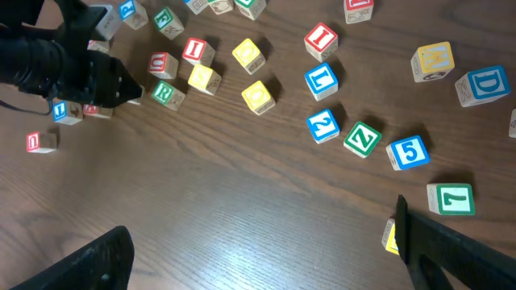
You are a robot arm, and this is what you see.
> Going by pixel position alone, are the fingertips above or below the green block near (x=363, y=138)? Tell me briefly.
In the photo, the fingertips are below the green block near (x=363, y=138).
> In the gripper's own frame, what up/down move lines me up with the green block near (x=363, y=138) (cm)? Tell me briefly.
You'd move 4.2 centimetres down.
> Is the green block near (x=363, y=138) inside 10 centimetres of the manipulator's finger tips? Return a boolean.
False
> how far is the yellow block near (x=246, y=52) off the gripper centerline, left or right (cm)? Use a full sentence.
Lining my fingers up with the yellow block near (x=246, y=52) takes a sideways move of 1.4 centimetres to the left.
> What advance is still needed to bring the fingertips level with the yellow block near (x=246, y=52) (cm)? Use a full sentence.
The remaining forward travel before the fingers are even with the yellow block near (x=246, y=52) is 28.9 centimetres.
